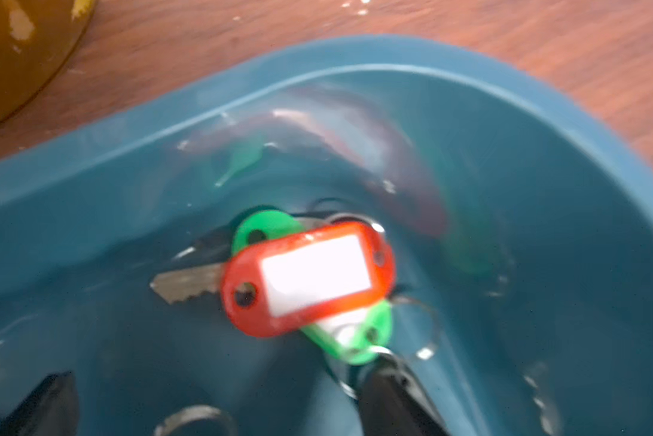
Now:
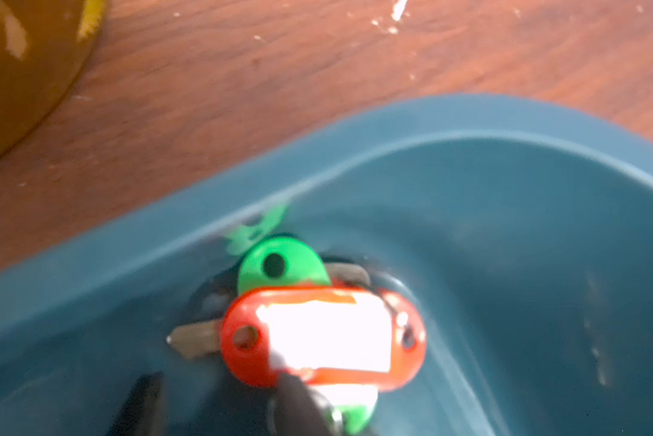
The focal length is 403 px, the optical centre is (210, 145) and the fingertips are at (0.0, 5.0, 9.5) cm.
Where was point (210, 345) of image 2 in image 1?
[190, 290]
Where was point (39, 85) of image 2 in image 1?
[36, 58]
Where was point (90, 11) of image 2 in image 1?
out of view
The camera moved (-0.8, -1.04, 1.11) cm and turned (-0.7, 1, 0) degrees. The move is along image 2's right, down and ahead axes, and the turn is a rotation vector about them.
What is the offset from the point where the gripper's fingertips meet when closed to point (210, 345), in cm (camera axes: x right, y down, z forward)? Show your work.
Match in image 1: (190, 290)
Lens distortion: small
Corrected for the turn = (190, 290) rotated by (0.7, -1, 0) degrees = (183, 285)
Shift in y = 285 - 345 = -60 px
Pixels from centre = 285 - 145 = 140 px
Depth = (focal length · move down - pixels from centre · move ahead) / shift = (403 · (-1.04) - 140 · 1.11) / (-60) = (-419.12 - 155.4) / (-60) = -574.52 / (-60) = 9.6 cm
Right of the camera ≈ 0.0 cm
Down from the camera ≈ 4.4 cm
Offset = (right, down, depth) - fingertips = (0.0, 4.4, 9.6) - (0.0, 5.0, 9.5) = (0.0, -0.6, 0.1) cm
Between the fingers? yes
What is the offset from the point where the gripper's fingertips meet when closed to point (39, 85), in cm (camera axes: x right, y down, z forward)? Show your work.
Match in image 1: (36, 58)
Lens distortion: small, but non-square pixels can throw off triangulation
Depth by eye ≈ 10.2 cm
Right of the camera = (x - centre x) · depth / focal length = (39 - 210) · 10.2 / 403 = -4.3 cm
Down from the camera = (y - centre y) · depth / focal length = (85 - 145) · 10.2 / 403 = -1.5 cm
Offset = (right, down, depth) - fingertips = (-4.3, -1.5, 10.2) - (0.0, 5.0, 9.5) = (-4.3, -6.5, 0.7) cm
Between the fingers? no
